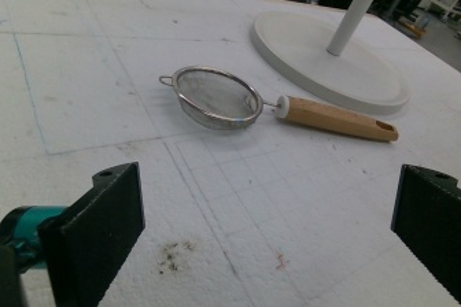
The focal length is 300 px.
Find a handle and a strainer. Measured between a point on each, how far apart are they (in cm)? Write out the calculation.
Handle: at (306, 113), depth: about 24.1 cm
Strainer: at (221, 102), depth: about 24.2 cm
Difference across the image: about 6.9 cm
Depth difference = 24.2 - 24.1 = 0.1 cm
Straight-line distance = sqrt(difference across the image^2 + depth difference^2) = sqrt(6.9^2 + 0.1^2) = 6.9 cm
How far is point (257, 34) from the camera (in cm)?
33.2
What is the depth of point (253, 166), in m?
0.20
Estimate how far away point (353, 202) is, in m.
0.21
